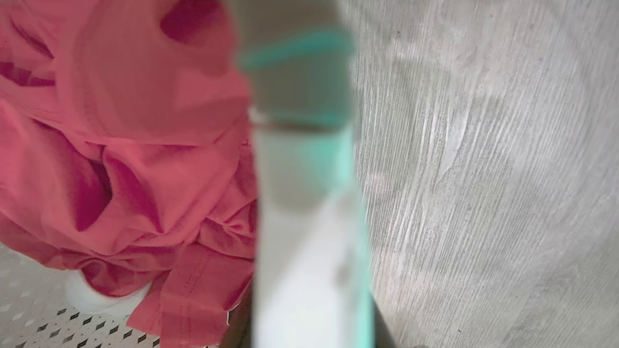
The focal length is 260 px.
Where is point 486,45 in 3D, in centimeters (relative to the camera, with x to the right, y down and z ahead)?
(13.4, -9.8, 19.7)

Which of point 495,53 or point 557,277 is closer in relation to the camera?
point 495,53

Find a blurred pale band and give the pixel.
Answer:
(306, 253)

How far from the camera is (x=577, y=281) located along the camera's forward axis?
25.0 cm

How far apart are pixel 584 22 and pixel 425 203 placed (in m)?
0.178

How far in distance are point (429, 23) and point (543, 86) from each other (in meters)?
0.100

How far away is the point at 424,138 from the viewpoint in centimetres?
23.2

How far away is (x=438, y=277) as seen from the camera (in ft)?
0.905

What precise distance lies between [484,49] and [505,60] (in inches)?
0.71

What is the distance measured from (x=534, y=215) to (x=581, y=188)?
4.2 centimetres

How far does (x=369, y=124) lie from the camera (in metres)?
0.233

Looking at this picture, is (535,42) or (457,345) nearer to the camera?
(535,42)

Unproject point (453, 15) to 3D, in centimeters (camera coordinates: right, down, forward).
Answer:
(10.8, -11.9, 19.5)

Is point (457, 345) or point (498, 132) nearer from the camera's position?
point (498, 132)

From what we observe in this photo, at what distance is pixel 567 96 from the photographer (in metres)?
0.197

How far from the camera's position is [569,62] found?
0.618 ft

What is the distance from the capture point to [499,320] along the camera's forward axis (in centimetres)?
27.7

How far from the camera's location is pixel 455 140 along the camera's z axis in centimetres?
22.8
